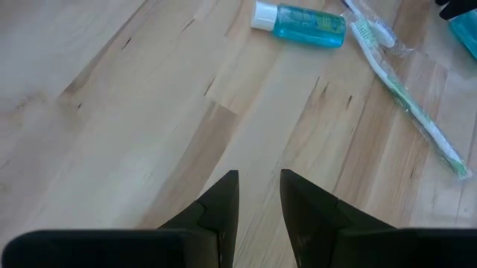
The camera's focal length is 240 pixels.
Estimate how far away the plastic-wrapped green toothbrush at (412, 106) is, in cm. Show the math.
Actual size: about 18.9 cm
Opposite edges: (354, 22), (462, 178)
Size in pixels = sqrt((462 - 354)^2 + (178 - 22)^2) = 190 px
Distance from the camera = focal length * actual size / size in pixels = 240 * 18.9 / 190 = 23.9 cm
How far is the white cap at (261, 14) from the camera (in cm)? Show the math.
Actual size: about 2.0 cm
Opposite edges: (254, 13), (275, 18)
Size in pixels = sqrt((275 - 254)^2 + (18 - 13)^2) = 22 px
Distance from the camera = focal length * actual size / size in pixels = 240 * 2.0 / 22 = 21.8 cm
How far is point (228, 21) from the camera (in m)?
0.23
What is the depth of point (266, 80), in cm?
22.1
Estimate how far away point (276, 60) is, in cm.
22.9
